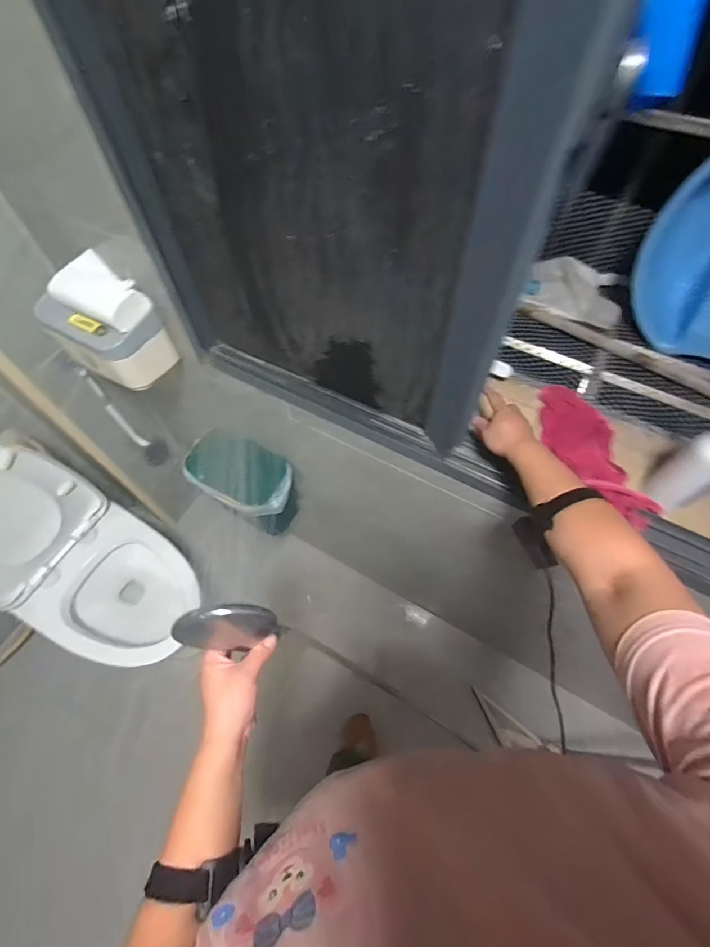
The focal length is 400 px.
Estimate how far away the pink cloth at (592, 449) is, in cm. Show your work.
Edges: (538, 395), (660, 513)
Physical size: about 31.2 cm
Size in the image = sqrt((660 - 538)^2 + (513 - 395)^2) = 170 px
Distance from the camera = focal length * physical size / size in the image = 400 * 31.2 / 170 = 73.4 cm
